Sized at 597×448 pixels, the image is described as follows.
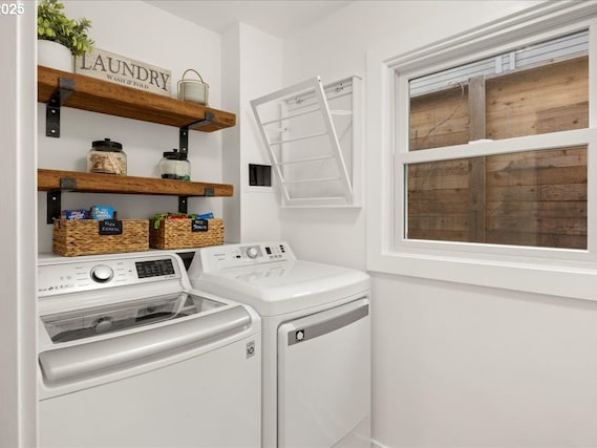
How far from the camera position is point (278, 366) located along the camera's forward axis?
4.65 feet

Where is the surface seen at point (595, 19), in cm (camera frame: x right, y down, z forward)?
(115, -79, 133)

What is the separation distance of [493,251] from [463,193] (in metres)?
0.32

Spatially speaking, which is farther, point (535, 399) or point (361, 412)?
point (361, 412)

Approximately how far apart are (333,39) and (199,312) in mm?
1778

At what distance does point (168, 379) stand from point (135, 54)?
182 centimetres

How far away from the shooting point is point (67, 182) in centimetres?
154

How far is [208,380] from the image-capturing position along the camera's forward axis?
1.21 meters

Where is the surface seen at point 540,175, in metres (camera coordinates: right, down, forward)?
(1.05, -0.21, 1.49)

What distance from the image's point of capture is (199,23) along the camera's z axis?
2329mm

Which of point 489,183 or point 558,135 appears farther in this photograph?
point 489,183

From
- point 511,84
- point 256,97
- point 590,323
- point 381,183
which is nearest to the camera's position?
point 590,323

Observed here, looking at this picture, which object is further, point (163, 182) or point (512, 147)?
point (163, 182)

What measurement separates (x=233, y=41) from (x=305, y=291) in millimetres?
1769

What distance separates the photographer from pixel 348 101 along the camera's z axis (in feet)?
6.88

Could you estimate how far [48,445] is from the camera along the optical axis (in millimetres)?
903

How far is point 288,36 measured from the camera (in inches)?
97.8

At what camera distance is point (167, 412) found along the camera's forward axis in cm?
111

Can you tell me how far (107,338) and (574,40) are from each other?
6.71ft

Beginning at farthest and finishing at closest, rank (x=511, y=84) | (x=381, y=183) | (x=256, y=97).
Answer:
1. (x=256, y=97)
2. (x=381, y=183)
3. (x=511, y=84)

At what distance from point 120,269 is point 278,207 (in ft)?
3.81

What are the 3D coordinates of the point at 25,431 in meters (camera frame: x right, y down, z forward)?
(-0.30, 0.23, 0.40)

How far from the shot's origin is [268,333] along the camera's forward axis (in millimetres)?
1403
